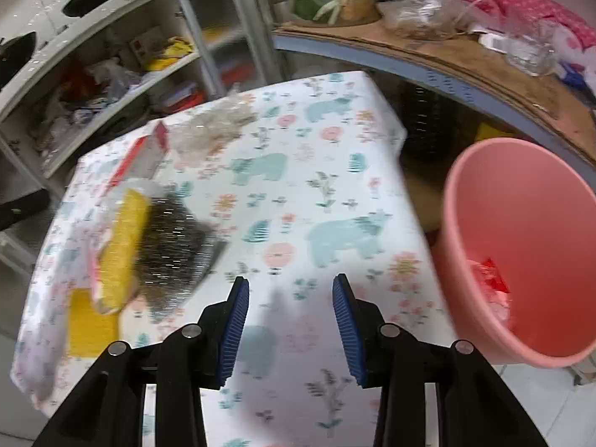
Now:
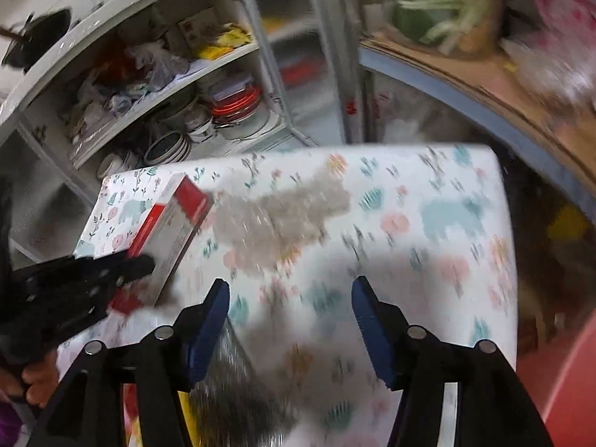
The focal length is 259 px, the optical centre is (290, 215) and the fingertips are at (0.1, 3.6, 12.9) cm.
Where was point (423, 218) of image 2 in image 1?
[307, 113]
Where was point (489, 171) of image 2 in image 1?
[358, 81]
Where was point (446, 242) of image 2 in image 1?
[324, 121]
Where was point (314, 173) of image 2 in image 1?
[233, 107]
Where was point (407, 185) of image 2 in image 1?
[295, 100]
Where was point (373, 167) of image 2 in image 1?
[272, 96]
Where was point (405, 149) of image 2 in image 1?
[293, 82]
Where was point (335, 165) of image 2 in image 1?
[247, 99]
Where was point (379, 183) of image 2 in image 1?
[277, 103]
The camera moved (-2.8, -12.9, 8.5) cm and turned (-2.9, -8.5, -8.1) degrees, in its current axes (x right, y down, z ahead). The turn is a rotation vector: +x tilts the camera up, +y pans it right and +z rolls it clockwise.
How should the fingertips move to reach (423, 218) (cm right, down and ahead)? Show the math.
Match in image 1: (307, 113)
Lens distortion: too large to triangulate
Depth ≈ 18.5 cm
Right of the camera ≈ 10.6 cm
Down from the camera ≈ 0.2 cm
From the fingertips = (right, down, depth) − fingertips = (10.6, 0.2, 18.5) − (0.1, 3.6, 12.9) = (10.5, -3.4, 5.6) cm
Between the fingers? no
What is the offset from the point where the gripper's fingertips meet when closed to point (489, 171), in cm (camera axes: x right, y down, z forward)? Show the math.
Match in image 1: (358, 81)
Lens distortion: too large to triangulate
Depth ≈ 18.0 cm
Right of the camera ≈ 18.1 cm
Down from the camera ≈ -4.0 cm
From the fingertips = (right, down, depth) − fingertips = (18.1, -4.0, 18.0) − (0.1, 3.6, 12.9) = (18.0, -7.6, 5.1) cm
Between the fingers? no
